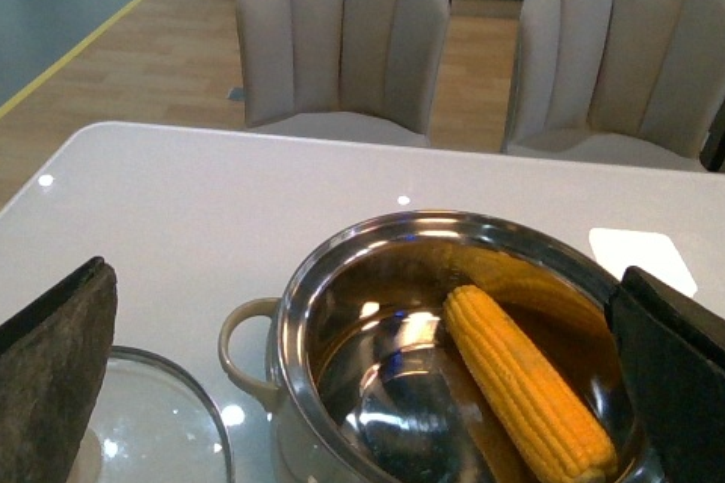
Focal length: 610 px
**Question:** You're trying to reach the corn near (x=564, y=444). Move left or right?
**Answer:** Right.

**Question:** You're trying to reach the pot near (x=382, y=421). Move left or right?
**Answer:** Right.

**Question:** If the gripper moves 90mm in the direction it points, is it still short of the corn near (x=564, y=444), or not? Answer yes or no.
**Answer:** Yes.

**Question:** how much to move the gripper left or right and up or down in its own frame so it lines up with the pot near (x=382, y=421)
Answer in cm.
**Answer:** 4.6cm to the right, then 30.3cm down.

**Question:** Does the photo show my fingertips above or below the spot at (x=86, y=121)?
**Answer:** Below.

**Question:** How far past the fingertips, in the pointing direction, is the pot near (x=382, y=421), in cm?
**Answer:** 19.4cm.

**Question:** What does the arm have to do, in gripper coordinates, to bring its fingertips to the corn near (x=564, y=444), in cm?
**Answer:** 14.0cm to the right, then 24.6cm down, then 13.7cm forward.

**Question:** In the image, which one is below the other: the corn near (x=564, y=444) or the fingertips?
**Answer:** The corn near (x=564, y=444).

